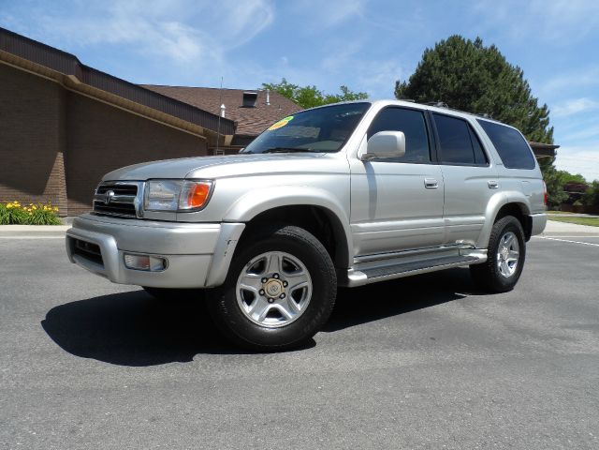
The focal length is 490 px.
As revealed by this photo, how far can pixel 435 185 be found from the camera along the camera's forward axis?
14.5 feet

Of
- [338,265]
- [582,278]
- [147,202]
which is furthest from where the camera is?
[582,278]

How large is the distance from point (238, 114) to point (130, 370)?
1801 cm

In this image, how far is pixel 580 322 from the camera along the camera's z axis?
4.33 meters

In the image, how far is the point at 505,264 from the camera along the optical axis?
5605 mm

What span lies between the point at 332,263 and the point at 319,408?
118cm

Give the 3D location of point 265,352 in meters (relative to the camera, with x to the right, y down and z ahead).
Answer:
(-0.24, 0.87, 3.34)

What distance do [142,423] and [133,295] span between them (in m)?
2.71

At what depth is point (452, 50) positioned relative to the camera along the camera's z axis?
105 ft

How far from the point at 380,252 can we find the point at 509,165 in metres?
2.57

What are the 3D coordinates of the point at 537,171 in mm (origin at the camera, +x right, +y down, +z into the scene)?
(3017, -682, 6145)

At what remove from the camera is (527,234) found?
5.94 metres

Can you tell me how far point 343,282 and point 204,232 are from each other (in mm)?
1254

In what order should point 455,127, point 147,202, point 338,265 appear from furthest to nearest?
point 455,127, point 338,265, point 147,202

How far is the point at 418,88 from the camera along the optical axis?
32250mm

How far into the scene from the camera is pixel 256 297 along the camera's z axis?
10.9ft

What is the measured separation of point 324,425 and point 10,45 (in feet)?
43.7

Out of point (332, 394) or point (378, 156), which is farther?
point (378, 156)

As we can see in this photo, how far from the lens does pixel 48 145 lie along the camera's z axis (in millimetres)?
13328

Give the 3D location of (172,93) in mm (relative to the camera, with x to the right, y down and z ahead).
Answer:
(-6114, -6340, 23391)

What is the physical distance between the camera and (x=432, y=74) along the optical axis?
31172 mm

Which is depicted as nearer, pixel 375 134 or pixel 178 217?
pixel 178 217

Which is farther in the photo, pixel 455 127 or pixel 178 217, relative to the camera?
pixel 455 127
